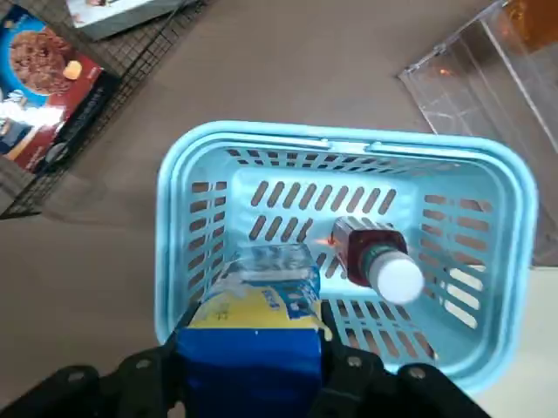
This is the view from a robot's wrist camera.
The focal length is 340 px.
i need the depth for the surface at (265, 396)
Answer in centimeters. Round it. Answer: 11 cm from the camera.
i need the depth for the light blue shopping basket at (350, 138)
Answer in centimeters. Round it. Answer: 28 cm from the camera.
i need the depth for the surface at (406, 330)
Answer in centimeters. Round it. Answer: 38 cm from the camera.
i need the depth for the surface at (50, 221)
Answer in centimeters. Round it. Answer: 47 cm from the camera.
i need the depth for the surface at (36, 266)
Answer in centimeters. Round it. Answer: 48 cm from the camera.
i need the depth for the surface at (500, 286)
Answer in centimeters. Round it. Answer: 30 cm from the camera.
